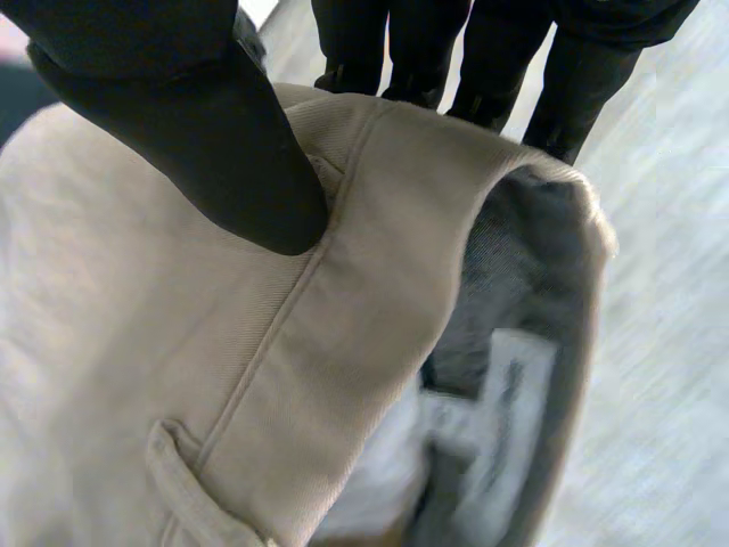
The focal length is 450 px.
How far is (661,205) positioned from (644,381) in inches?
9.09

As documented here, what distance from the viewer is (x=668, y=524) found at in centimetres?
54.7

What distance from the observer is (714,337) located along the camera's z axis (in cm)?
55.1

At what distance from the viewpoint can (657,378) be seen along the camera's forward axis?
0.57m

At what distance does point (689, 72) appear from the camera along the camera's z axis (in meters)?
0.59

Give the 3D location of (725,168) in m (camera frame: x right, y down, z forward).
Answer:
(0.465, -0.130, 0.567)

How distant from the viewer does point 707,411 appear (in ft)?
1.79

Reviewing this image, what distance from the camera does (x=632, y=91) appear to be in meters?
0.61

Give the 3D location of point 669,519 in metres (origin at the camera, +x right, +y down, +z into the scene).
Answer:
(0.380, 0.307, 0.547)

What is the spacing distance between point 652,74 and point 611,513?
587 millimetres

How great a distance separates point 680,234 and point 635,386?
20.7cm

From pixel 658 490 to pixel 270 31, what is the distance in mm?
956

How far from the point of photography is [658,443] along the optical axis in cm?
55.9

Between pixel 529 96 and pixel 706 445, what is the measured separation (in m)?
0.52

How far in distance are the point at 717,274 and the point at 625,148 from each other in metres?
0.20

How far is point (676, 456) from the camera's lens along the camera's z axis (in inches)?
21.72

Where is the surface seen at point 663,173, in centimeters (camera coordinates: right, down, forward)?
(40.3, -12.8, 59.1)

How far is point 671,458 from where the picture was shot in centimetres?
55.3
